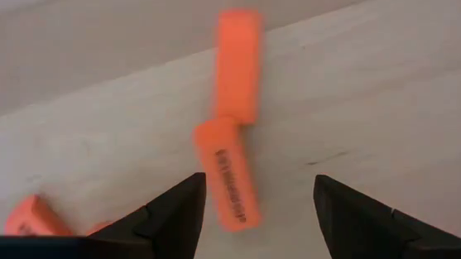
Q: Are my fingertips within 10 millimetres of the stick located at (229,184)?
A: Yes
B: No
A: B
